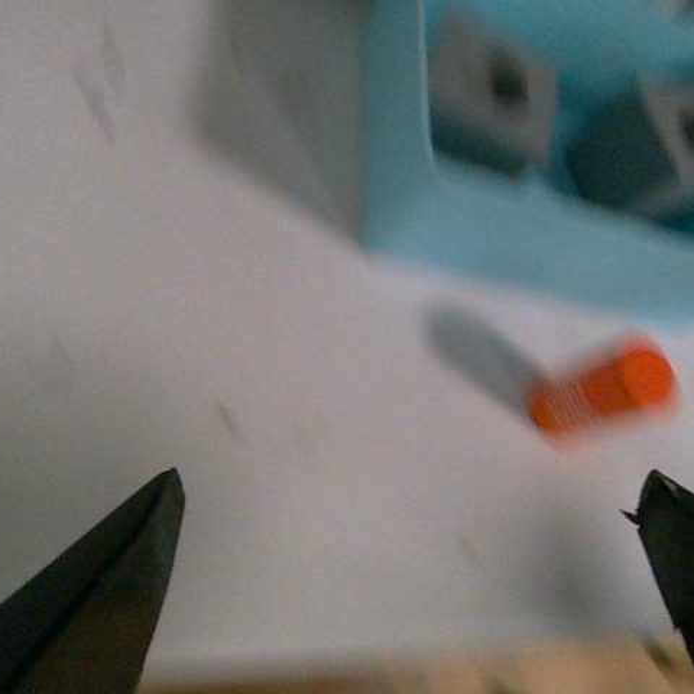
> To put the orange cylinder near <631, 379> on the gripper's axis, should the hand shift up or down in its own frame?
In the gripper's frame, the vertical direction toward the orange cylinder near <631, 379> is down.
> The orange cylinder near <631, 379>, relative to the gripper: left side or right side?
Relative to the gripper, the orange cylinder near <631, 379> is on the right.
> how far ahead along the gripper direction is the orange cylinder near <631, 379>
Along where the gripper points, the separation between its tips and the orange cylinder near <631, 379> is 7.5 in.
